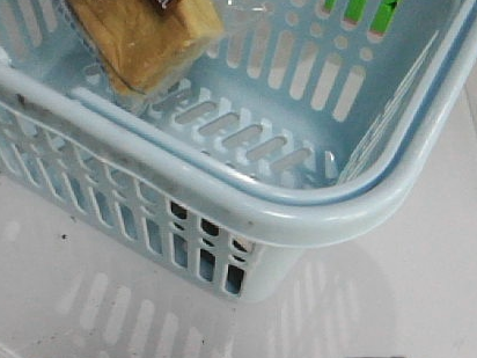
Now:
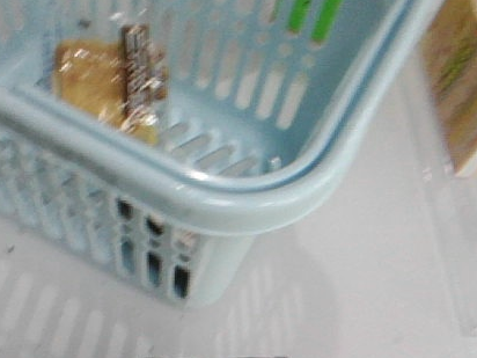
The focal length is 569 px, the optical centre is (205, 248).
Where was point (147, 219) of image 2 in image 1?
[202, 221]
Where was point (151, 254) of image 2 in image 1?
[204, 251]
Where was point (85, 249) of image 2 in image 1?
[137, 241]
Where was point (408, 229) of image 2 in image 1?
[471, 228]
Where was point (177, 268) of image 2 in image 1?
[231, 266]
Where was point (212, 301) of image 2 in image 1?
[263, 298]
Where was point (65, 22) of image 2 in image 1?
hidden
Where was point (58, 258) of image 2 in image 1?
[109, 247]
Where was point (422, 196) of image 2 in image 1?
out of view
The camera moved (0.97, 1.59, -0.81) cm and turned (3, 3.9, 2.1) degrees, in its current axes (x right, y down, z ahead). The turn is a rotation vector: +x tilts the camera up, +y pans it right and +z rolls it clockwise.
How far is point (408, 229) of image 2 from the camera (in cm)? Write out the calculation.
In image 1: (471, 228)
Lens distortion: small
Corrected for the turn = (471, 228) rotated by (-3, -3.9, -2.1) degrees = (425, 249)
Parallax in y = 249 − 229 = 20 px
Pixels from centre = 249 − 248 = 1 px
Depth = (focal length × move down − pixels from centre × move ahead) / parallax = (569 × 1.59 − 1 × (-0.81)) / 20 = (904.71 − (-0.81)) / 20 = 905.52 / 20 = 45.3 cm
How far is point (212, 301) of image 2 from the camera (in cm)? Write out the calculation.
In image 1: (263, 298)
Lens distortion: small
Corrected for the turn = (263, 298) rotated by (-3, -3.9, -2.1) degrees = (227, 326)
Parallax in y = 326 − 301 = 25 px
Pixels from centre = 326 − 248 = 78 px
Depth = (focal length × move down − pixels from centre × move ahead) / parallax = (569 × 1.59 − 78 × (-0.81)) / 25 = (904.71 − (-63.18)) / 25 = 967.89 / 25 = 38.7 cm
